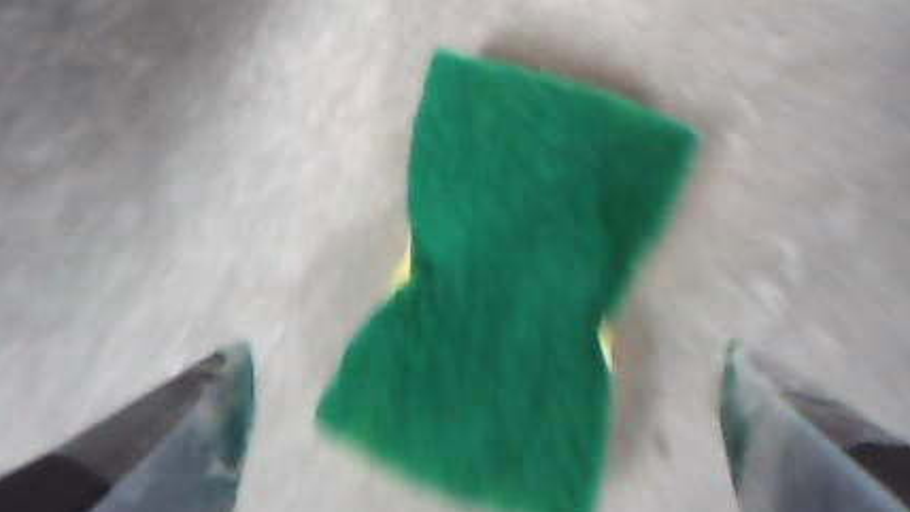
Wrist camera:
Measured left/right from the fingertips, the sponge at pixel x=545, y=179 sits 0.013 meters to the right.
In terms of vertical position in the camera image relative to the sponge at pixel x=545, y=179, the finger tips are further down.
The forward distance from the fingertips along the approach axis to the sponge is 0.092 meters.
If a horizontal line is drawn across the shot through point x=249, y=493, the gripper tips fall above it.
